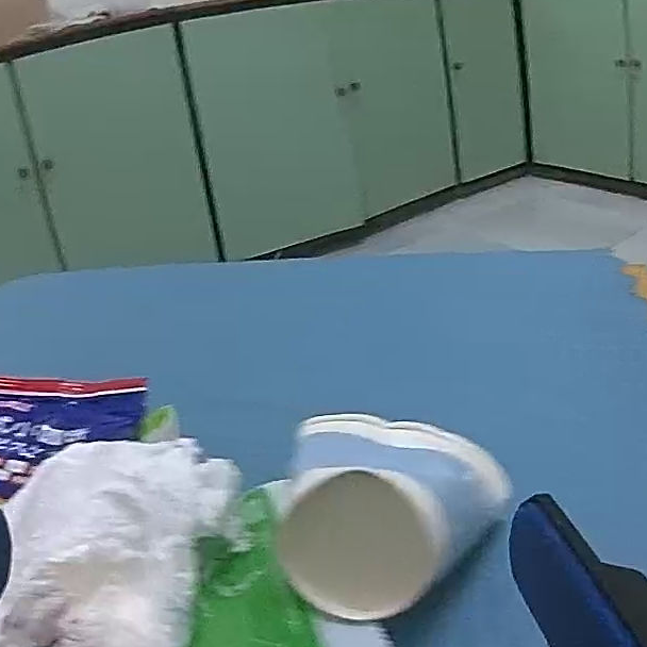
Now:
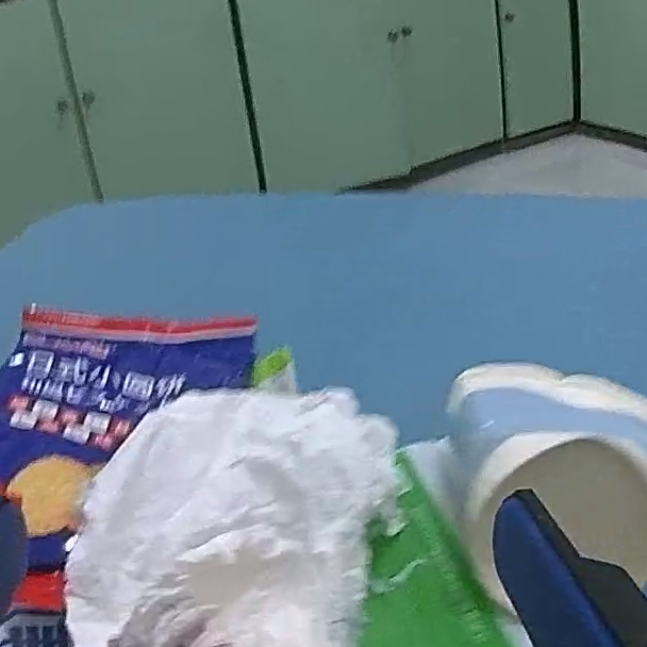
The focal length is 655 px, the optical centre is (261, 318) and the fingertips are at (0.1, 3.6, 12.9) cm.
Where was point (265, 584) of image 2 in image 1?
[115, 581]
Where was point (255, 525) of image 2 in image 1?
[110, 538]
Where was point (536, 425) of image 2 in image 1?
[338, 462]
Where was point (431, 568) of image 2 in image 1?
[266, 578]
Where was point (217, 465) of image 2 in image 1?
[88, 496]
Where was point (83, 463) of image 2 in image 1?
[2, 497]
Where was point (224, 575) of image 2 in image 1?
[82, 572]
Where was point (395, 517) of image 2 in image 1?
[242, 539]
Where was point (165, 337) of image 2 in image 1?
[74, 395]
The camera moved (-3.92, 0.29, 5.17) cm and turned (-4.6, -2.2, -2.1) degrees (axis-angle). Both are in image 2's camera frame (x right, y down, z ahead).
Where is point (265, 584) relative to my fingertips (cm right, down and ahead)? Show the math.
Match in image 1: (115, 581)
Lens distortion: too large to triangulate
Depth ≈ 13.2 cm
Right of the camera ≈ 0.1 cm
Down from the camera ≈ 5.7 cm
From the fingertips = (right, down, depth) - fingertips = (0.1, 5.7, 13.2) - (0.1, 3.6, 12.9) = (0.0, 2.1, 0.3) cm
Would the fingertips close on that exact spot? no
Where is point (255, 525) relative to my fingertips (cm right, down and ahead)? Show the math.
Match in image 1: (110, 538)
Lens distortion: too large to triangulate
Depth ≈ 14.0 cm
Right of the camera ≈ -0.1 cm
Down from the camera ≈ 4.6 cm
From the fingertips = (right, down, depth) - fingertips = (-0.1, 4.6, 14.0) - (0.1, 3.6, 12.9) = (-0.2, 1.0, 1.1) cm
Would the fingertips close on that exact spot? maybe
